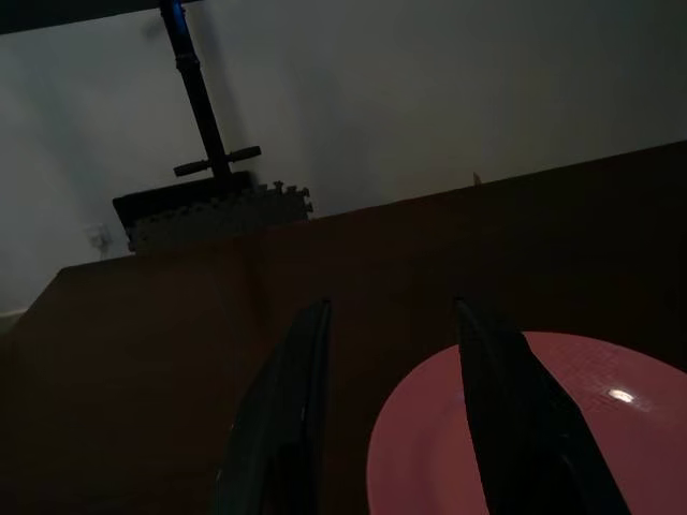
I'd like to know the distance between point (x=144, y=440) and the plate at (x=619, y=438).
11.2 inches

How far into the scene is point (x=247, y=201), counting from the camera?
47.2 inches

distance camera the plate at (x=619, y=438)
9.2 inches

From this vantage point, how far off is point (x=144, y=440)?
11.2 inches

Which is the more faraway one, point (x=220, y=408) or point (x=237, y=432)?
Point (x=220, y=408)

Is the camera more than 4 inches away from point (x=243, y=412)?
No

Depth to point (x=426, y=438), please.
9.6 inches

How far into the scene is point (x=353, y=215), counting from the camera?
20.7 inches

